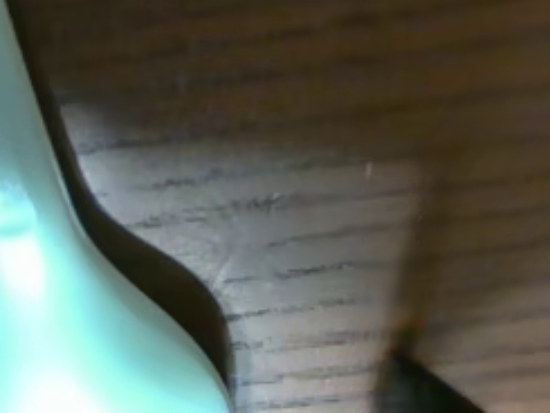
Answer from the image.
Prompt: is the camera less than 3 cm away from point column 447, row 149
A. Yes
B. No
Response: B

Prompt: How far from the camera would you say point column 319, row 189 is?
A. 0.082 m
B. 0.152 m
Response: A

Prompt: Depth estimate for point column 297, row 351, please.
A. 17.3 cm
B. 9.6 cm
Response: B

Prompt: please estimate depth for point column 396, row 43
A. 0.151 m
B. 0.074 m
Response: B

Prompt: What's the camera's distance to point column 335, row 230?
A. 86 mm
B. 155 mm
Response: A

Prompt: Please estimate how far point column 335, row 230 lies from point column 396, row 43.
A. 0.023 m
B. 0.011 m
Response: A

